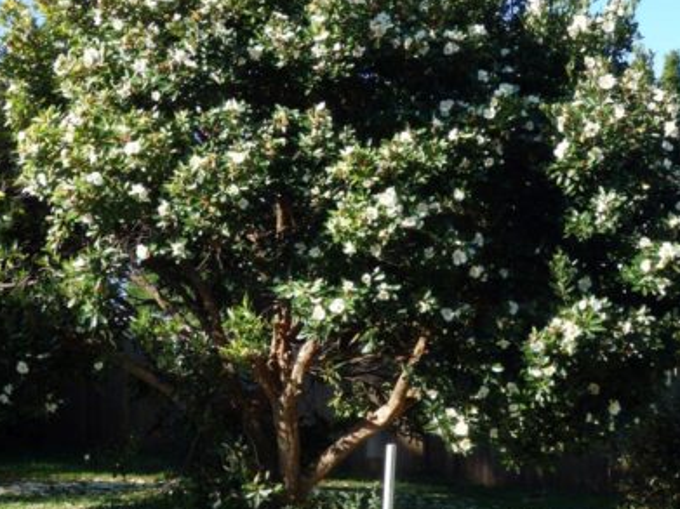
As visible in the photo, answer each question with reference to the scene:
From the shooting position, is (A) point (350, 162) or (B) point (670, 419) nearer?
(A) point (350, 162)

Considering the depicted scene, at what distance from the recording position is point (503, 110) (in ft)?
29.6

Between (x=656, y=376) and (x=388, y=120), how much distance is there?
9.57 ft

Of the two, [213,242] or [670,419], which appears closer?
[213,242]

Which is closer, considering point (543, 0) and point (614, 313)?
point (614, 313)

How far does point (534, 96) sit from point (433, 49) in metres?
0.97

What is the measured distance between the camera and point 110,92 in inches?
370

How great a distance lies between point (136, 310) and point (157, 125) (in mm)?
2322

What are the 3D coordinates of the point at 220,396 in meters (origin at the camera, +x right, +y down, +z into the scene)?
(-1.22, 1.45, 11.65)

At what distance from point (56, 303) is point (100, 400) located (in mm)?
9142

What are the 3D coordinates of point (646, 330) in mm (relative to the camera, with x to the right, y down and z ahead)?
(2210, 551, 8423)

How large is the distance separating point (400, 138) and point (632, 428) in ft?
12.0

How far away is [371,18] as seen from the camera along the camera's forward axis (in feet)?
30.8

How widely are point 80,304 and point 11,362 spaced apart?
1749 mm

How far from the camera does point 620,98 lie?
9.10m

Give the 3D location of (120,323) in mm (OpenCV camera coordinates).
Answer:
(-2040, 648, 10636)

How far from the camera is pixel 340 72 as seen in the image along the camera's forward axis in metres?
9.27

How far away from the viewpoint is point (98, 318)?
9157mm

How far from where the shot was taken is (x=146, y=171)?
892 cm

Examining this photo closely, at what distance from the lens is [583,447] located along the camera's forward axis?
918 cm

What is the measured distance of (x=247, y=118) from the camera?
9118 mm
